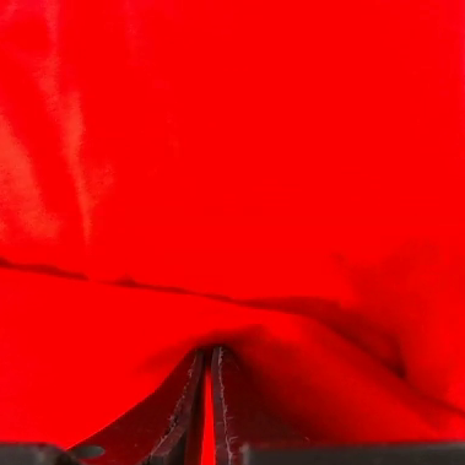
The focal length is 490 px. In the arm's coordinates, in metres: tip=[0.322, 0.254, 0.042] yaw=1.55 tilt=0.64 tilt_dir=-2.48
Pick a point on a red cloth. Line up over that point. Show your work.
Red cloth: at (107, 187)
Going straight down, the gripper lands at: (210, 359)
Offset right in the picture ≈ -0.033 m
Offset up in the picture ≈ 0.050 m
Picture right, in the arm's axes = (cos(yaw), sin(yaw)) = (cos(1.55), sin(1.55)) = (0.021, 1.000)
Picture up, in the arm's axes = (-sin(yaw), cos(yaw)) = (-1.000, 0.021)
Move = offset right * picture right + offset up * picture up = -0.033 * (0.021, 1.000) + 0.050 * (-1.000, 0.021) = (-0.051, -0.032) m
Goal = tip + move = (0.322, 0.254) + (-0.051, -0.032) = (0.271, 0.222) m
Distance to move = sqrt((-0.051)^2 + (-0.032)^2) = 0.060 m
Lined up already (within 0.02 m)? 0.060 >= 0.02, so no
